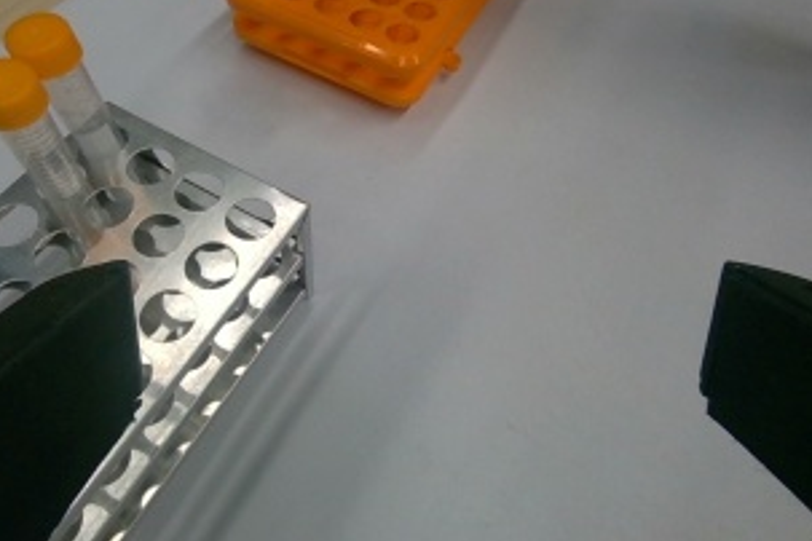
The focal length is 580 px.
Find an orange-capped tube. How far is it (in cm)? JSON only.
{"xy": [6, 95], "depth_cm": 17.3}
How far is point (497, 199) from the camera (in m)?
0.319
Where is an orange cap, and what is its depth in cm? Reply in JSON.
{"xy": [41, 41], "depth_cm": 18.3}
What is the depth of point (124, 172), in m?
0.223
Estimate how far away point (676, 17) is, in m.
0.406
